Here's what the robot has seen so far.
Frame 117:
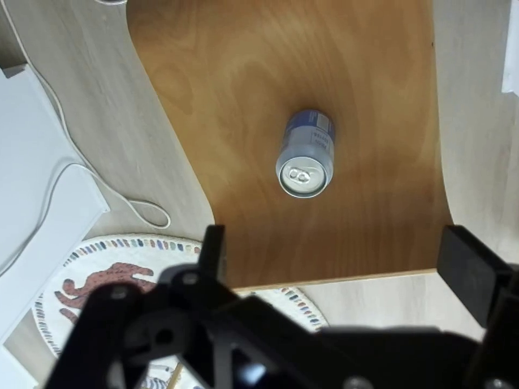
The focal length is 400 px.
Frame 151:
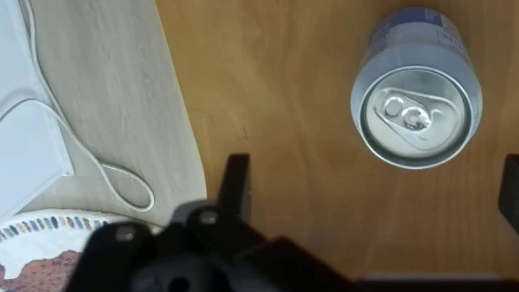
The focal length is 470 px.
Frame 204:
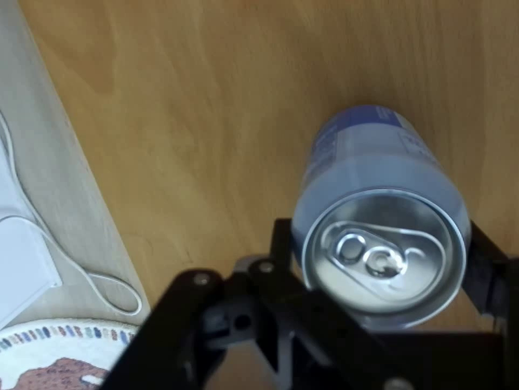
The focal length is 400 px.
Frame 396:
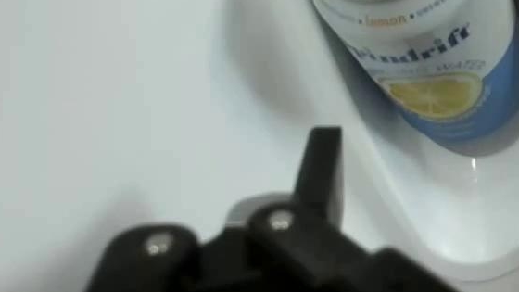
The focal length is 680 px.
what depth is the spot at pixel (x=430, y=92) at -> About 26.4 centimeters
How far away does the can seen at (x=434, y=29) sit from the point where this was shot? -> About 23.0 centimeters
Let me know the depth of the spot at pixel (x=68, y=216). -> About 19.9 centimeters
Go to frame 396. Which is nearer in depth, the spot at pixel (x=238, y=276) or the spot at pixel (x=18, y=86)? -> The spot at pixel (x=238, y=276)
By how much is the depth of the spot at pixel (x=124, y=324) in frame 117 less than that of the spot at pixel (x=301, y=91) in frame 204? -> 13.7 centimeters
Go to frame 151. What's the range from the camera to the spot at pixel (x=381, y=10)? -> About 31.6 centimeters
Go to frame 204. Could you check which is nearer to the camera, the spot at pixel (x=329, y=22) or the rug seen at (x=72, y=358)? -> The spot at pixel (x=329, y=22)
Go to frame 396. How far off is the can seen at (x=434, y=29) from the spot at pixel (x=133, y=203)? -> About 11.3 centimeters
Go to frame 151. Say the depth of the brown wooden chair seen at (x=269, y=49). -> About 34.6 centimeters
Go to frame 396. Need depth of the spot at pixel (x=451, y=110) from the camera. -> About 27.5 centimeters
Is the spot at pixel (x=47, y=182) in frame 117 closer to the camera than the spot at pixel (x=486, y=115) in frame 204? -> No
